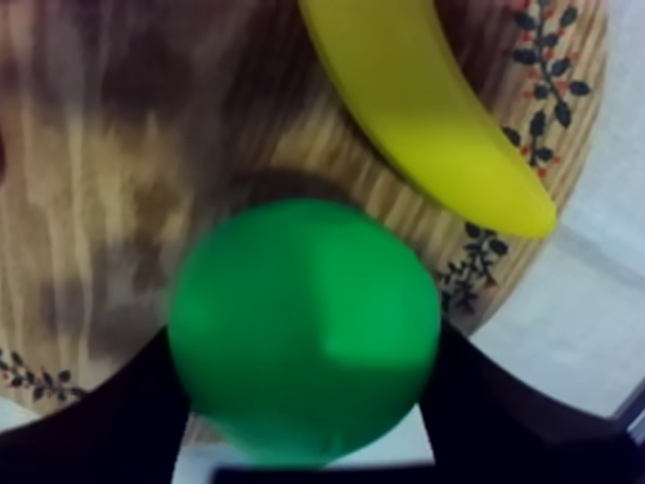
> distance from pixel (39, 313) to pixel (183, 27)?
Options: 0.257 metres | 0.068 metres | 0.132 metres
0.132 metres
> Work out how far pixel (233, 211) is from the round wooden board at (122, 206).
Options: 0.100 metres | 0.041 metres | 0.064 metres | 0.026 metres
0.041 metres
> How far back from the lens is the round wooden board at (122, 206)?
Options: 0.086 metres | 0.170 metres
0.170 metres
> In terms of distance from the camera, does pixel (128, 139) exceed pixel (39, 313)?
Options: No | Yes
No
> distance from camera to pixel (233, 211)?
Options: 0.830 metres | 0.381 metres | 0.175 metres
0.175 metres
